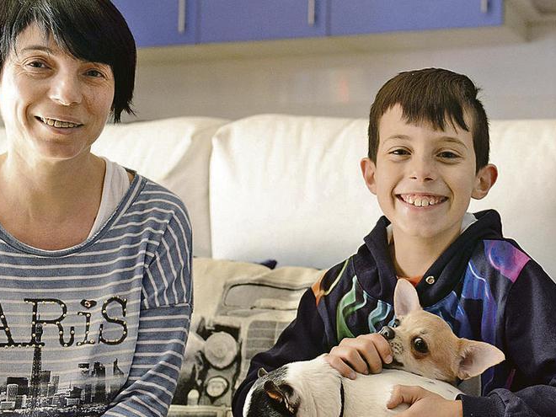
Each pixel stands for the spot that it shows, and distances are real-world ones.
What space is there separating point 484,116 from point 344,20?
172 centimetres

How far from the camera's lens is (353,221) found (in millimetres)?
1732

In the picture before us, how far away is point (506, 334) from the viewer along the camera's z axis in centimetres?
110

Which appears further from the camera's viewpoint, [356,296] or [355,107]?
[355,107]

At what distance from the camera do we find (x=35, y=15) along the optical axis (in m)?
1.16

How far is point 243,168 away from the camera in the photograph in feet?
6.23

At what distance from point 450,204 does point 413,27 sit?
170 cm

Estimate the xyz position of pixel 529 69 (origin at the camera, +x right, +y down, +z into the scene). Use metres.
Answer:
(0.81, -0.45, 2.86)

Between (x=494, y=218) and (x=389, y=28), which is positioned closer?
(x=494, y=218)

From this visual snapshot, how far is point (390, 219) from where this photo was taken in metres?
1.20

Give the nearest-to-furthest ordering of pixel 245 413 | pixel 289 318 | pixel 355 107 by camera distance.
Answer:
pixel 245 413
pixel 289 318
pixel 355 107

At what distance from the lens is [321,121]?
193 centimetres

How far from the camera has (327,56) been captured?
3174mm

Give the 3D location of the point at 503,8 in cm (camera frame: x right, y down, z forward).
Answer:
(66, -59, 260)

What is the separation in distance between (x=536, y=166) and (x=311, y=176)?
45 centimetres

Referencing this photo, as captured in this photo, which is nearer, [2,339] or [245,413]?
[245,413]

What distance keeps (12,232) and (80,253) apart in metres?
0.10

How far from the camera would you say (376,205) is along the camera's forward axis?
1.72 meters

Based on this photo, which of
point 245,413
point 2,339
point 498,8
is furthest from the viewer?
point 498,8

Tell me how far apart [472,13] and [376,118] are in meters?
1.54

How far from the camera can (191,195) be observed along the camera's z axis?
1951 mm

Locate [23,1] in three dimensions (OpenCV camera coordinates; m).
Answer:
(-0.34, -0.28, 1.17)

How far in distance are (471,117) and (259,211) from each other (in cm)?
74
